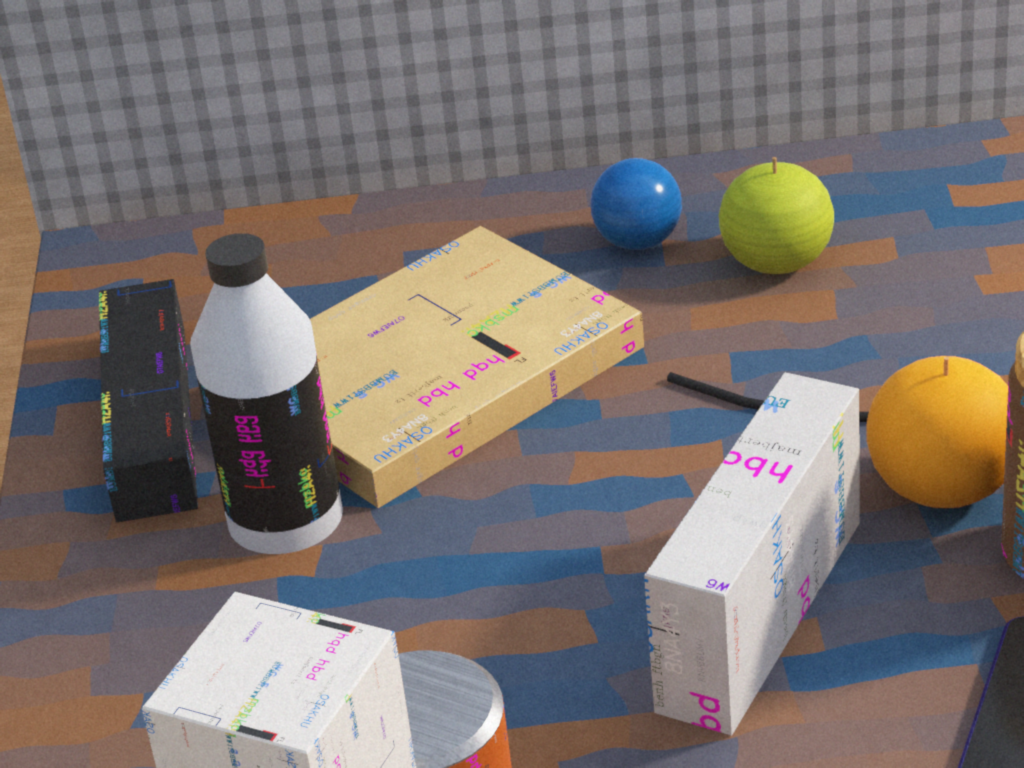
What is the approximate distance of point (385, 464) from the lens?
1.275 metres

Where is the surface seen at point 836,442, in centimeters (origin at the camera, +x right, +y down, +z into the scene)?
(16.1, 2.9, 117.2)

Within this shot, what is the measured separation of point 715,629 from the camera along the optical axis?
1.084 m

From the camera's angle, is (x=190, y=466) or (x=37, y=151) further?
(x=37, y=151)

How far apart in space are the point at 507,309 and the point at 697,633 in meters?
0.345

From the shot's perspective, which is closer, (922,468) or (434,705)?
(434,705)

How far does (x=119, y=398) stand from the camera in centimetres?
132.6

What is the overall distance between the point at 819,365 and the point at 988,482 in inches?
6.82

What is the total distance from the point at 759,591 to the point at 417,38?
56.5 centimetres

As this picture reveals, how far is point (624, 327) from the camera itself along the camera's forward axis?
1365mm

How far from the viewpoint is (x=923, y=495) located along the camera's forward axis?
1.215 m

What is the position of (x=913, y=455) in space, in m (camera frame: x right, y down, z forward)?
(0.205, 0.037, 1.203)

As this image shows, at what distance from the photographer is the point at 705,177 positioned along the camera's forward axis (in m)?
1.534

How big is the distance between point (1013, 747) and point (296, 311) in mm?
417

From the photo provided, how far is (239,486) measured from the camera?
4.067ft

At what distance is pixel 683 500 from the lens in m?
1.268

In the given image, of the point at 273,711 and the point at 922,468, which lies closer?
the point at 273,711
